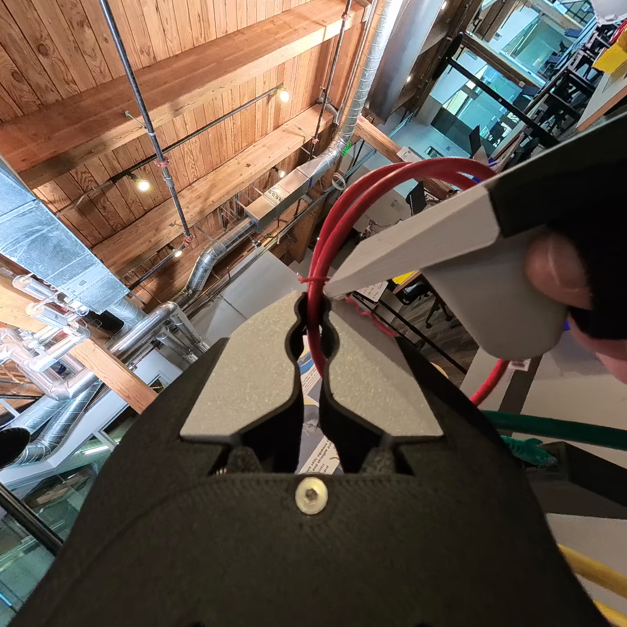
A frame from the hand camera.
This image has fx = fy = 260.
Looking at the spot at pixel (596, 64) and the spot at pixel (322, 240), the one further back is the spot at pixel (596, 64).
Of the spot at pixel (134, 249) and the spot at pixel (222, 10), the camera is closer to the spot at pixel (222, 10).
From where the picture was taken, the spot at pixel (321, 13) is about 2.84m away.
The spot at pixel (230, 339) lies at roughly 0.09m from the camera.
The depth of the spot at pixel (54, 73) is 1.70m.
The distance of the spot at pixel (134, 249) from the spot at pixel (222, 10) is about 2.30m.
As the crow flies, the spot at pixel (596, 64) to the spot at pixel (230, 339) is 2.44m.
